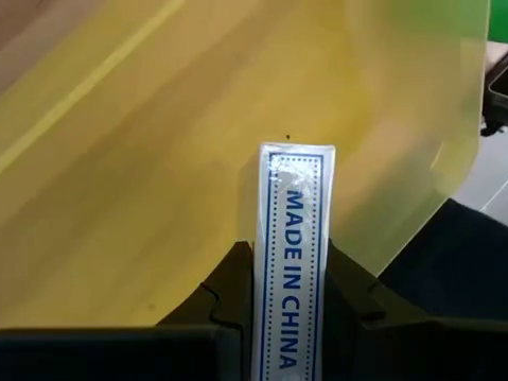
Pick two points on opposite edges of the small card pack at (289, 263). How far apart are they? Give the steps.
Physical size ≈ 1.6 cm
Edge pixels: (254, 261), (325, 265)
Size in pixels = √((325 − 254)² + (265 − 261)²) = 71 px
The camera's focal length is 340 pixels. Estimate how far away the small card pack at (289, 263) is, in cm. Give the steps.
Distance from the camera = focal length × physical size / size in pixels = 340 × 1.6 / 71 = 7.7 cm
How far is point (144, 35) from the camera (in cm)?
12.9
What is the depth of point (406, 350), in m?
0.043
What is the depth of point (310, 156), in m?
0.081
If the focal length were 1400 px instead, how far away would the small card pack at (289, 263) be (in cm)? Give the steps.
Distance from the camera = focal length × physical size / size in pixels = 1400 × 1.6 / 71 = 31.5 cm
